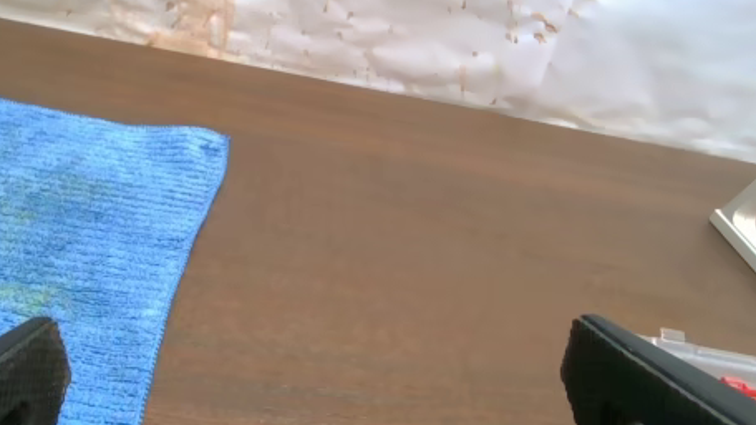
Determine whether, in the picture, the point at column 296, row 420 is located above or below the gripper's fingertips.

In the picture, the point at column 296, row 420 is below the gripper's fingertips.

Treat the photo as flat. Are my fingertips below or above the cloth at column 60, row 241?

In the photo, the fingertips are below the cloth at column 60, row 241.

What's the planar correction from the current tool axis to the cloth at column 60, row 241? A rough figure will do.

Move the gripper 0.16 metres to the left and 0.12 metres down.

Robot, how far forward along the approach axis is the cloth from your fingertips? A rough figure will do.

0.19 metres ahead.

